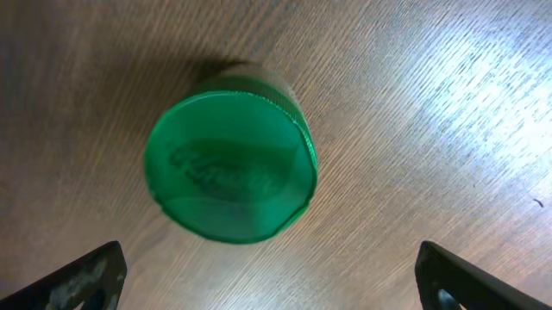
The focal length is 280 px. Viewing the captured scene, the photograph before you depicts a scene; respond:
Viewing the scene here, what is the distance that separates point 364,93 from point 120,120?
0.523ft

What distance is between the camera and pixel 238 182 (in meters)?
0.11

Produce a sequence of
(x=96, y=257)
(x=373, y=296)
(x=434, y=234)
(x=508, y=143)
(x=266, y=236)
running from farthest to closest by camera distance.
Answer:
1. (x=373, y=296)
2. (x=434, y=234)
3. (x=508, y=143)
4. (x=266, y=236)
5. (x=96, y=257)

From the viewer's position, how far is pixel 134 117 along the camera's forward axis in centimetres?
18.2

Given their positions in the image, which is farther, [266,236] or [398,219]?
[398,219]

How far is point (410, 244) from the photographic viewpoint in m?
0.23

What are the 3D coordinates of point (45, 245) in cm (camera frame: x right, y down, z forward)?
(-18.5, 7.5, 22.4)

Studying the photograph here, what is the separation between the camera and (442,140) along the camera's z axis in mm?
191

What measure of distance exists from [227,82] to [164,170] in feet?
0.13

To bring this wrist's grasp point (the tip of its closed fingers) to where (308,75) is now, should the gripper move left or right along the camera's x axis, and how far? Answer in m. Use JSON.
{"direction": "right", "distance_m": 0.022}

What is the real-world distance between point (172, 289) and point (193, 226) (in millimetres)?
168

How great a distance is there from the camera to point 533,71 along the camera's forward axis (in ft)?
0.57

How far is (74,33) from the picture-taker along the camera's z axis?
161 mm

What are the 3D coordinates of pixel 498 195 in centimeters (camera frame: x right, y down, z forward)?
(17.0, 3.2, 21.0)

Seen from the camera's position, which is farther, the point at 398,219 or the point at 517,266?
the point at 517,266

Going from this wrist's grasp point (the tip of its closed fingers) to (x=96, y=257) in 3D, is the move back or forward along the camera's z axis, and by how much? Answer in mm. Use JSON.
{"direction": "back", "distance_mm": 17}

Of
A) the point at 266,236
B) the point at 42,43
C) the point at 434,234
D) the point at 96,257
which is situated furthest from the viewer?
the point at 434,234

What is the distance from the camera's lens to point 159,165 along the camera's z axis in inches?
4.10

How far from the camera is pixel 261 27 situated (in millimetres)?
161

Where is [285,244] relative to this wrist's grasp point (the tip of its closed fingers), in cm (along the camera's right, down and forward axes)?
(1.0, 3.9, 13.2)

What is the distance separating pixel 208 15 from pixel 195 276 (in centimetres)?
20.4

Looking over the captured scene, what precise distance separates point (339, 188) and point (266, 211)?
0.347ft

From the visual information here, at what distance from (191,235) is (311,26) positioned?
0.17m

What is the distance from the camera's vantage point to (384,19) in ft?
0.53

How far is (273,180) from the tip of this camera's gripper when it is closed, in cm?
2.8

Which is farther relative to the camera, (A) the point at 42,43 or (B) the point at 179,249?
(B) the point at 179,249

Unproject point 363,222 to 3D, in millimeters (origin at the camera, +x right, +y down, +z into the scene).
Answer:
(70, 54, 218)
